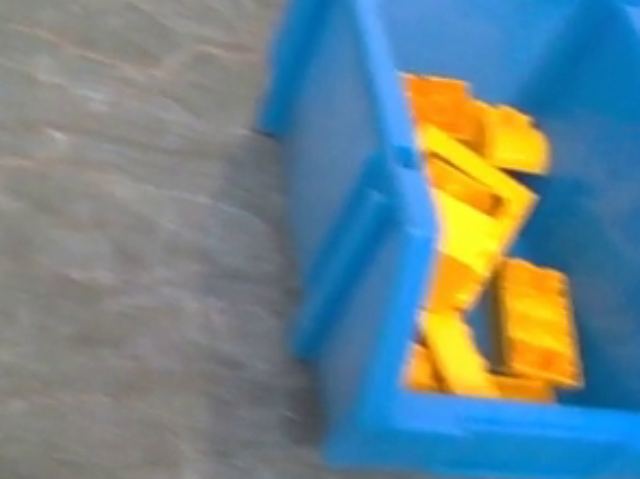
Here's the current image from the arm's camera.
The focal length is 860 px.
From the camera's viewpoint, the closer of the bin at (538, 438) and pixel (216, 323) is the bin at (538, 438).
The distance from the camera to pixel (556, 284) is 16 inches.
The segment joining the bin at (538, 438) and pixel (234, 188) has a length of 7 inches.
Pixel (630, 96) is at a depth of 16 inches.
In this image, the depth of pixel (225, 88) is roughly 18 inches.
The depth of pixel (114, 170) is 15 inches.
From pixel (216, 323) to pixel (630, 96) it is 8 inches.
